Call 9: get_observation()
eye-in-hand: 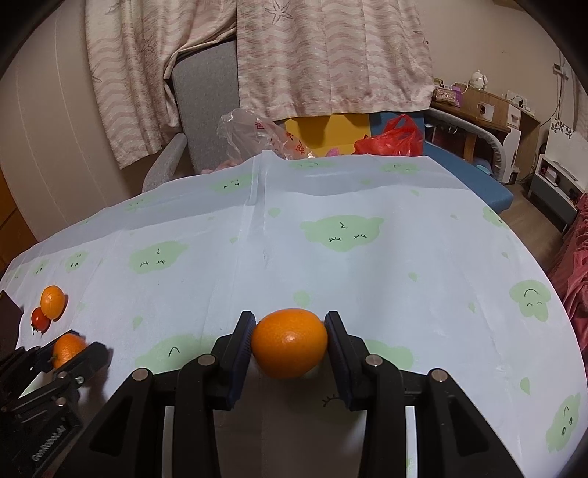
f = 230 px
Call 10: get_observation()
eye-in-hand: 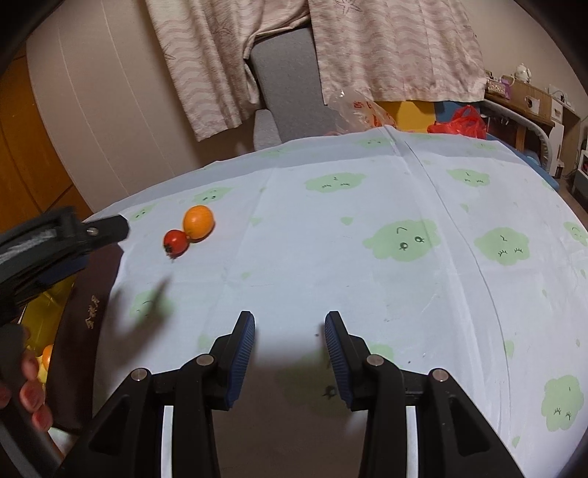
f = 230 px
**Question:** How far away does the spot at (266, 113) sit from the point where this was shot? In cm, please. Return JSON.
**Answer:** {"estimate_cm": 75.1}

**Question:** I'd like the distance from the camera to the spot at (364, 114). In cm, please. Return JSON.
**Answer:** {"estimate_cm": 50.6}

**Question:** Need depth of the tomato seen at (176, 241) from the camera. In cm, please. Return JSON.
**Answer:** {"estimate_cm": 22.4}

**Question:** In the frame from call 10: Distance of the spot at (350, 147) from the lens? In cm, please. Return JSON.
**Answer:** {"estimate_cm": 31.0}

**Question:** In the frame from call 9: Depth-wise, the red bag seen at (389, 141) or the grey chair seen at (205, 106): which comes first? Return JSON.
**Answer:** {"estimate": "red bag"}

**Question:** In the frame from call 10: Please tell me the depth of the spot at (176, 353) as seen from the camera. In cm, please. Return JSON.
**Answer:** {"estimate_cm": 14.7}

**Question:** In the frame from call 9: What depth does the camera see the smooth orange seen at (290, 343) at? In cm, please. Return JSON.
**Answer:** {"estimate_cm": 9.6}

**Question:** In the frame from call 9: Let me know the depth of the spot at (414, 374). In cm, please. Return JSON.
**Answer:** {"estimate_cm": 6.9}

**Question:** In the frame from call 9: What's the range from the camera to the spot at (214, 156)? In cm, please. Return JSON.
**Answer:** {"estimate_cm": 77.2}

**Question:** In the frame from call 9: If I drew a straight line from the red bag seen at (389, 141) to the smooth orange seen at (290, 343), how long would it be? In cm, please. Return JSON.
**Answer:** {"estimate_cm": 66.9}

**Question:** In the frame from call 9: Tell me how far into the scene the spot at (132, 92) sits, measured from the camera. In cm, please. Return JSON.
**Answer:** {"estimate_cm": 56.2}

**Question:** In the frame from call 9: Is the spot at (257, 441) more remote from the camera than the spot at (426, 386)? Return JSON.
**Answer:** {"estimate": true}

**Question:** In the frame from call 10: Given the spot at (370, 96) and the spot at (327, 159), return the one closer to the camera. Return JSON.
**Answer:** {"estimate": "spot at (327, 159)"}

